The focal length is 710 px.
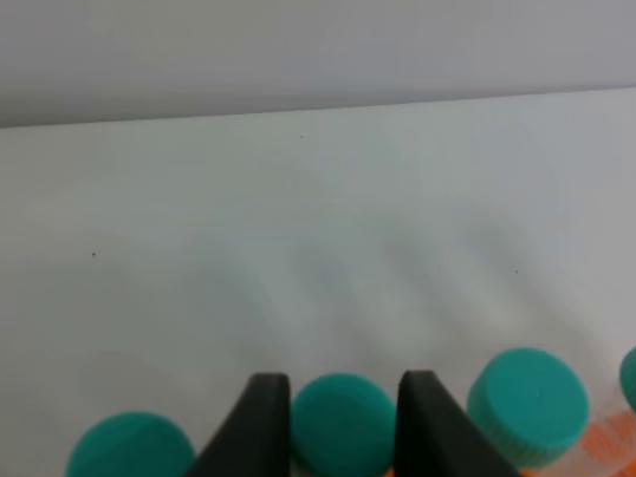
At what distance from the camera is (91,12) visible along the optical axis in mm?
289

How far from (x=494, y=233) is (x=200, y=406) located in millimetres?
146

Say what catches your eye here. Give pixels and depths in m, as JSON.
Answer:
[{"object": "test tube", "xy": [342, 428], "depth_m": 0.106}]

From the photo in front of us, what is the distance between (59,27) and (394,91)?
0.156m

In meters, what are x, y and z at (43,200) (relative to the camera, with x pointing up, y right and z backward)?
(0.014, -0.103, -0.273)

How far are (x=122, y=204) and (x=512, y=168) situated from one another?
0.574 ft

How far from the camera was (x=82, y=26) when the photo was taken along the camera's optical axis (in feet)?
0.960

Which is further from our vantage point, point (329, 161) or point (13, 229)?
point (329, 161)

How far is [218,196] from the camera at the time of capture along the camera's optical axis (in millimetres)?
291

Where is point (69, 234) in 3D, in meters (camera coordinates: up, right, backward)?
(0.001, -0.091, -0.266)

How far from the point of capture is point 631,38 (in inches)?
14.28

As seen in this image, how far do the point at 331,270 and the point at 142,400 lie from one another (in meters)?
0.088

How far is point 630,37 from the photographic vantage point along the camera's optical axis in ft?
1.186

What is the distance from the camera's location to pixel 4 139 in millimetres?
288

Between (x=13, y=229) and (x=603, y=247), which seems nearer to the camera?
(x=13, y=229)

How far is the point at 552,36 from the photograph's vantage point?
346 millimetres

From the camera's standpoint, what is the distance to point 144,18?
0.970ft
